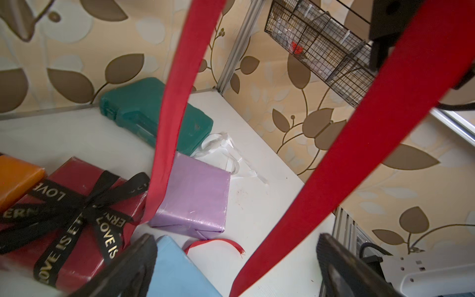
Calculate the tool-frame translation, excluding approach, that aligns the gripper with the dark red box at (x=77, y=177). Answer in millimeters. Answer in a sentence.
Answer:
In the gripper's frame, pointing the fingers straight at the dark red box at (x=77, y=177) calls for a shift of 245 millimeters to the left and 64 millimeters down.
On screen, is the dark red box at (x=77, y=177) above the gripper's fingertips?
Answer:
Yes.
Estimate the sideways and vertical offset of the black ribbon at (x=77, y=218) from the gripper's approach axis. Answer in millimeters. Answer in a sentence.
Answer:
The in-plane displacement from the gripper axis to the black ribbon at (x=77, y=218) amounts to 211 millimeters to the left and 88 millimeters down.
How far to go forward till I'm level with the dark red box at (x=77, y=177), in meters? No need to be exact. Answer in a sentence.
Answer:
Depth-wise, along the approach, the dark red box at (x=77, y=177) lies in front of the fingers by 0.14 meters.
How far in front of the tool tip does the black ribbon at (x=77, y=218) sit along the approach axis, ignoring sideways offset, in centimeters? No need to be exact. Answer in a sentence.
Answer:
The axial distance from the jaws to the black ribbon at (x=77, y=218) is 9 centimeters.
